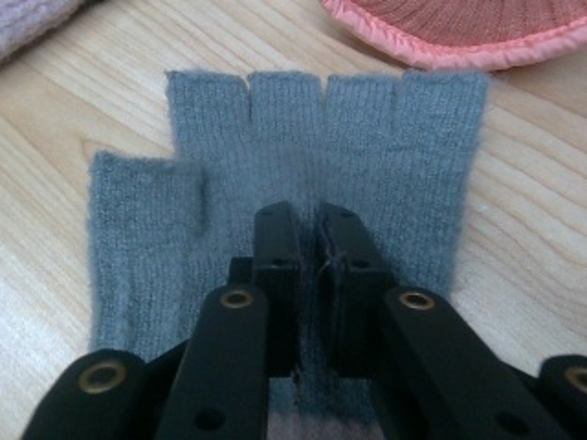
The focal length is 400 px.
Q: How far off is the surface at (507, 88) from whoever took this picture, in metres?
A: About 0.145 metres.
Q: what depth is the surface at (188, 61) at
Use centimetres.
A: About 14.1 centimetres.
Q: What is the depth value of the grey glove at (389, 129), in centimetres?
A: About 11.5 centimetres.
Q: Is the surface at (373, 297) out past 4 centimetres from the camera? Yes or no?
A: Yes.
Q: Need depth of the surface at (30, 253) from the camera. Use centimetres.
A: About 11.2 centimetres.
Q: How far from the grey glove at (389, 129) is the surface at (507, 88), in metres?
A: About 0.061 metres.
